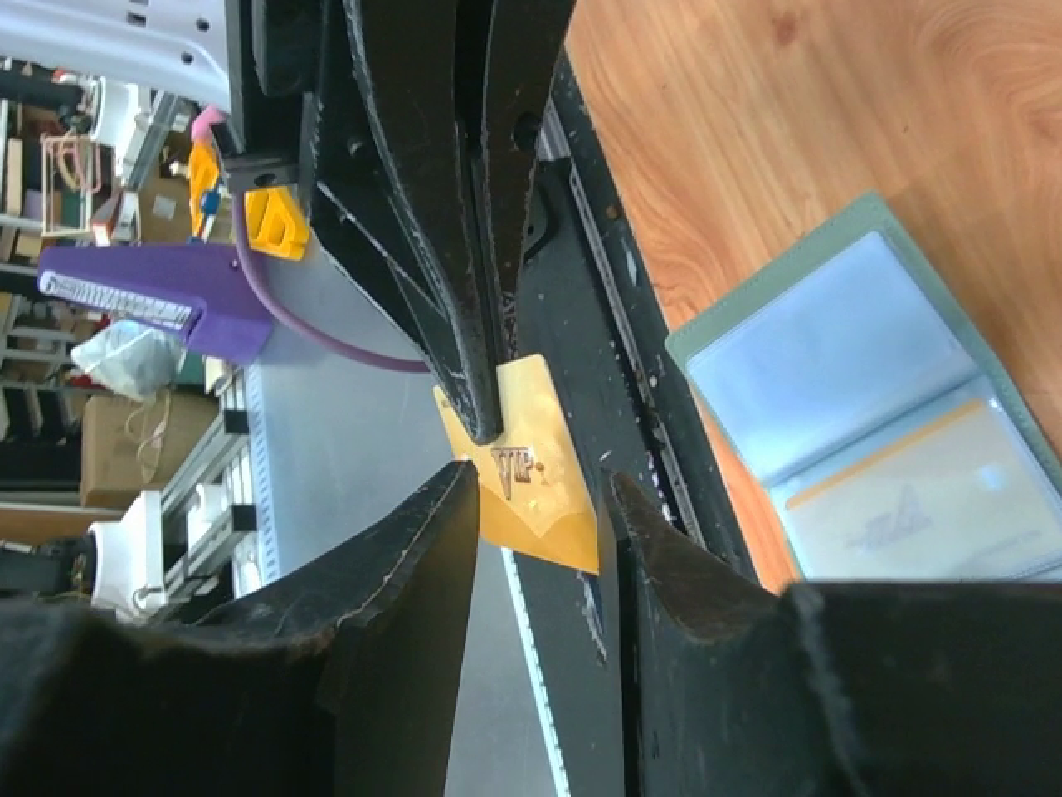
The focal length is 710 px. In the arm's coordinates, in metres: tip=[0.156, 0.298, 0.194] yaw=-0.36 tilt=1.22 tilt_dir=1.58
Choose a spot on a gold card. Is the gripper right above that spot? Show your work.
Gold card: at (533, 497)
Spot straight below the gripper: (871, 501)
Gap right in the image ≈ -0.027 m
Gap up in the image ≈ -0.002 m
Image right, in the arm's axes = (cos(yaw), sin(yaw)) = (cos(-0.36), sin(-0.36)) = (0.936, -0.352)
Image up, in the arm's axes = (-sin(yaw), cos(yaw)) = (0.352, 0.936)
Move = gap right × image right + gap up × image up = -0.027 × (0.936, -0.352) + (-0.002) × (0.352, 0.936) = (-0.026, 0.008) m
Goal = tip + move = (0.156, 0.298) + (-0.026, 0.008) = (0.130, 0.306) m
Length of the move = √((-0.026)² + 0.008²) = 0.027 m
Lined up (within 0.02 m)? 0.027 ≥ 0.02, so no
